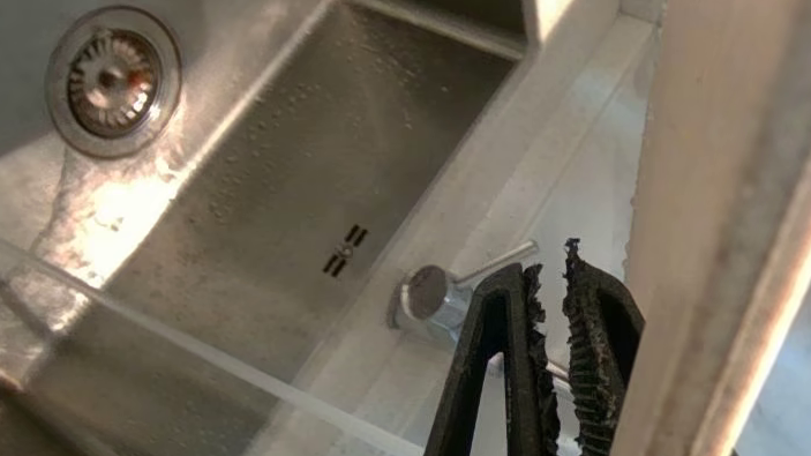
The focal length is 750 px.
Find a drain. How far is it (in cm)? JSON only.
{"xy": [115, 58], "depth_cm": 55.6}
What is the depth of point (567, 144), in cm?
74.6
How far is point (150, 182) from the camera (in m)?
0.63
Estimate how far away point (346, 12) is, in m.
0.71
